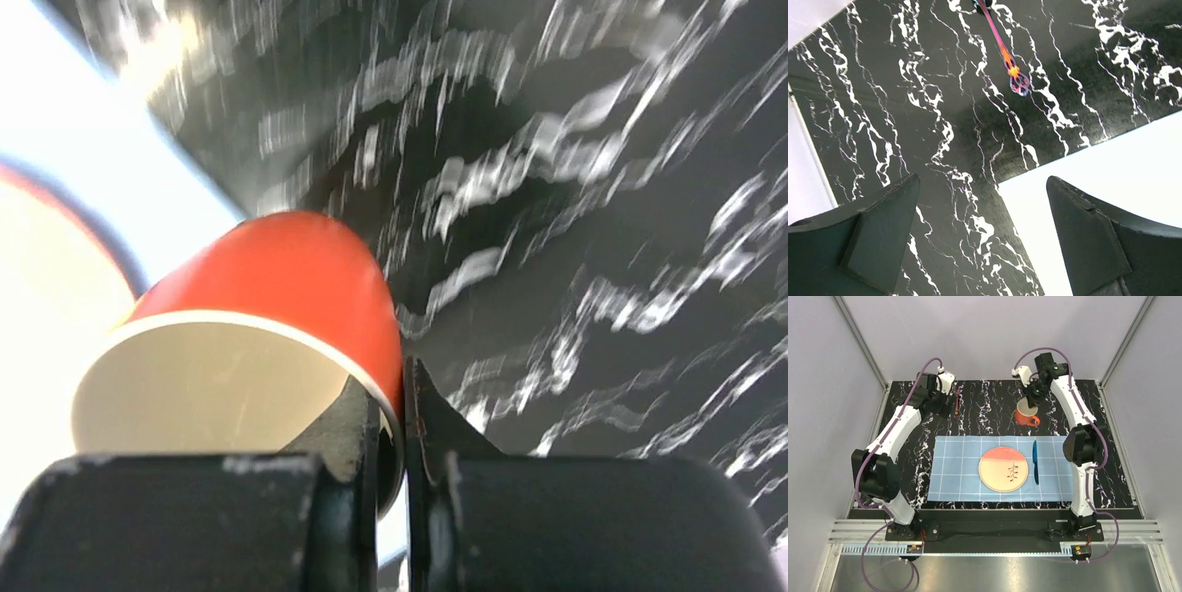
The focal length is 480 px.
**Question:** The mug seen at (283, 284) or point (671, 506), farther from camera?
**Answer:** The mug seen at (283, 284).

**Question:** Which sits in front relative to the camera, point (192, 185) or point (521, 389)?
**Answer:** Point (192, 185).

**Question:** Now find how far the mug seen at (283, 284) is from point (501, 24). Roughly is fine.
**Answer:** About 21 centimetres.

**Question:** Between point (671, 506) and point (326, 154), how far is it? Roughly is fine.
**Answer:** About 26 centimetres.

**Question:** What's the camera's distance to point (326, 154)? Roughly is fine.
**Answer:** About 27 centimetres.

